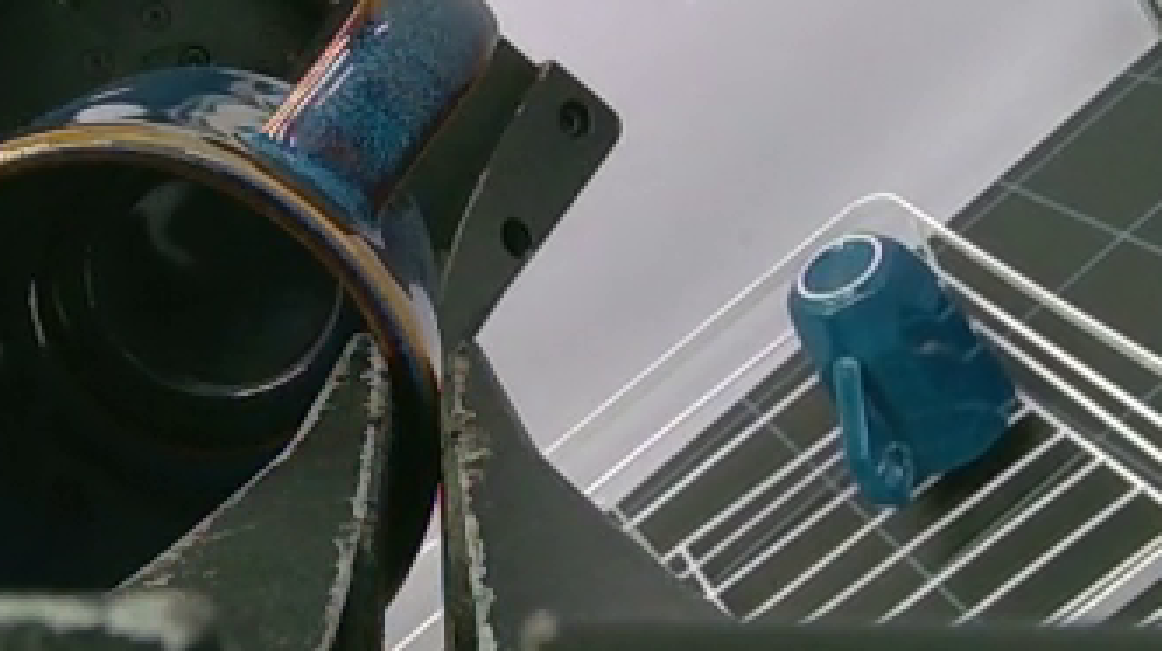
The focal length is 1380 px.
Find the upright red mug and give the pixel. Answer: I can't spot any upright red mug.
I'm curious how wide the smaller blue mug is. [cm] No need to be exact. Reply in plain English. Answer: 8cm or so.
